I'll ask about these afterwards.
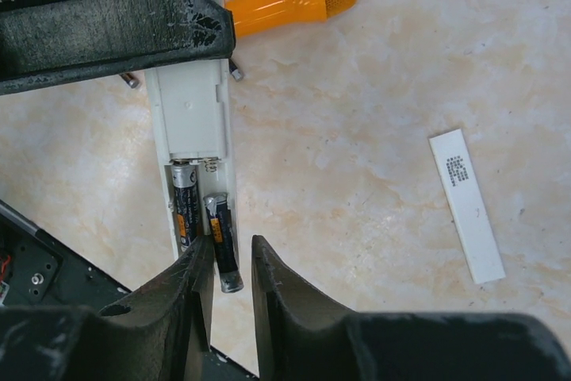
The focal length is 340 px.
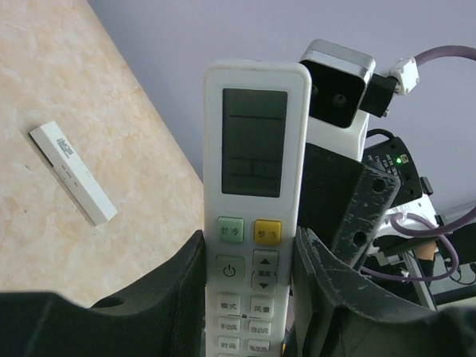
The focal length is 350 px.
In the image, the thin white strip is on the left.
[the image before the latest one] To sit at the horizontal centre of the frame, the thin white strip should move left.
